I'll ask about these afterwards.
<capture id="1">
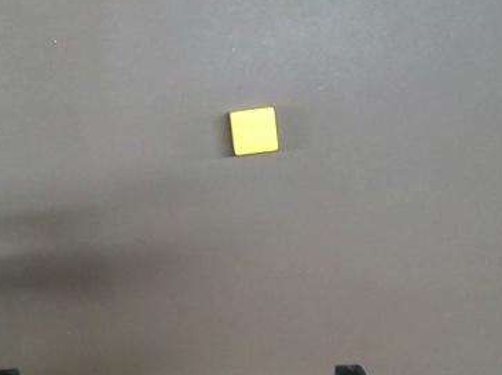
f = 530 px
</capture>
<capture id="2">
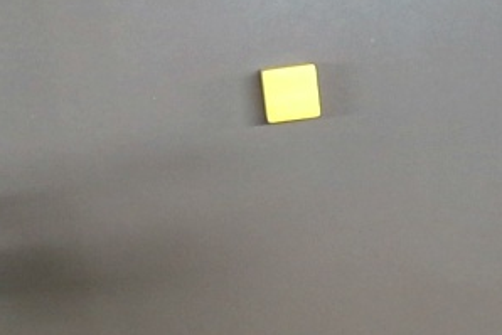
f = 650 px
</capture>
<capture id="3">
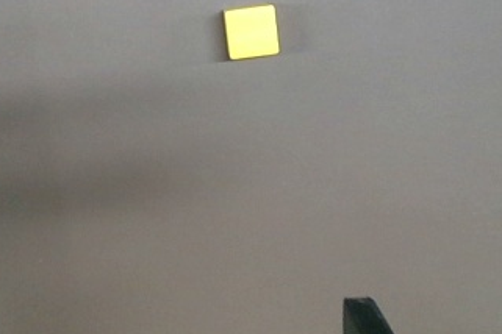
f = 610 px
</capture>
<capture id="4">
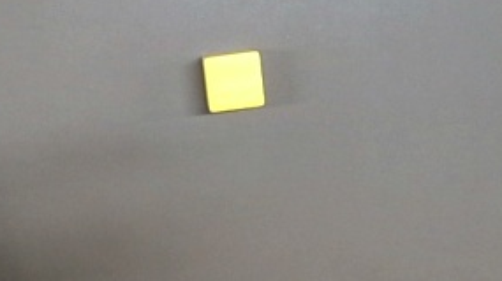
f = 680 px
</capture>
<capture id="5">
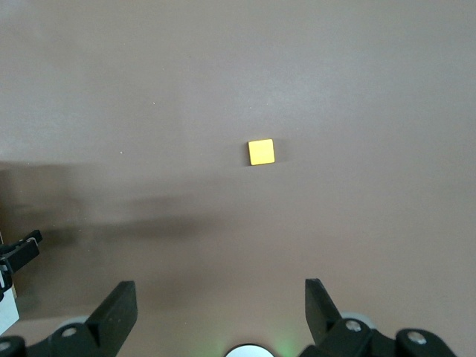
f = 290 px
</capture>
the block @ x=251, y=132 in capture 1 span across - 57 mm
